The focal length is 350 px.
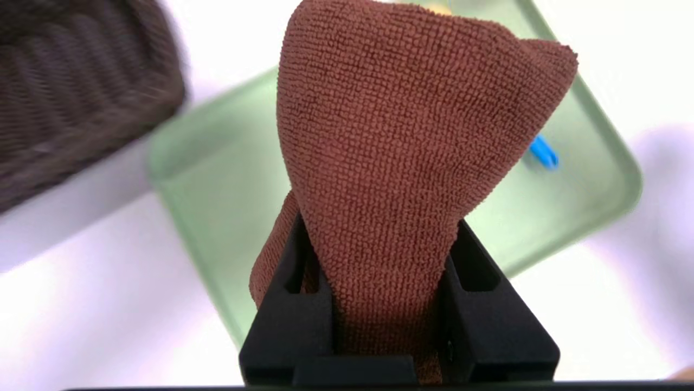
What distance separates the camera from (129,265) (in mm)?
315

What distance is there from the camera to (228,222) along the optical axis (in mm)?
316

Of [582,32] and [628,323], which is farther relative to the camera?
[582,32]

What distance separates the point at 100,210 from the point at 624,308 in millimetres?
482

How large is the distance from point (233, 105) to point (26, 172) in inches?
6.23

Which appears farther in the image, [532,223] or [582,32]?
[582,32]

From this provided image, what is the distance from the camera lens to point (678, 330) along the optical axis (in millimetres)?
304

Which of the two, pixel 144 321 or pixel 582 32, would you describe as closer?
pixel 144 321

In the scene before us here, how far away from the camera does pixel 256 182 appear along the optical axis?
12.57 inches

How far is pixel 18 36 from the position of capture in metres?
0.318

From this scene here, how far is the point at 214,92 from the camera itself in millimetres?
333

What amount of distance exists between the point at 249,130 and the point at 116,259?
169 millimetres

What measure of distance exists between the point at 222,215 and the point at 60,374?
0.649 feet

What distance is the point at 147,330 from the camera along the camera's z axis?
0.309 meters

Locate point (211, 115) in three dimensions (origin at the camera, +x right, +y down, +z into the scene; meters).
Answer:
(-0.126, -0.076, 0.323)

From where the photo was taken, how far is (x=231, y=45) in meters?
0.339

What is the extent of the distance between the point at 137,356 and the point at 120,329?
1.13 inches

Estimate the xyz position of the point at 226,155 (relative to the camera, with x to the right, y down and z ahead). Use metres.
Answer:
(-0.110, -0.039, 0.322)

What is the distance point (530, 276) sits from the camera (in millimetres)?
310

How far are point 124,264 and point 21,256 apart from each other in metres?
0.097

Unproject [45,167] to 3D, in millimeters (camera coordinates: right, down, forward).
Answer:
(-196, -20, 225)
